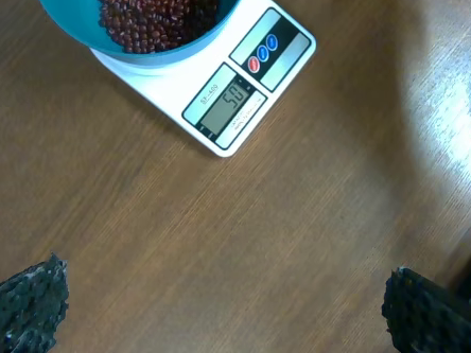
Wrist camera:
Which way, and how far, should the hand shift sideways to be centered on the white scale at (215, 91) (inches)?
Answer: Left: 0.6 inches
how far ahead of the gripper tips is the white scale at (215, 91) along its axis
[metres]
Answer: About 0.255 metres
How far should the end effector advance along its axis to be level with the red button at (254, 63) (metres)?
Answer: About 0.272 metres
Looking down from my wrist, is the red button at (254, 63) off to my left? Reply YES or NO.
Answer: NO
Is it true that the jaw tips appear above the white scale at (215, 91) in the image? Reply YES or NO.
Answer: NO
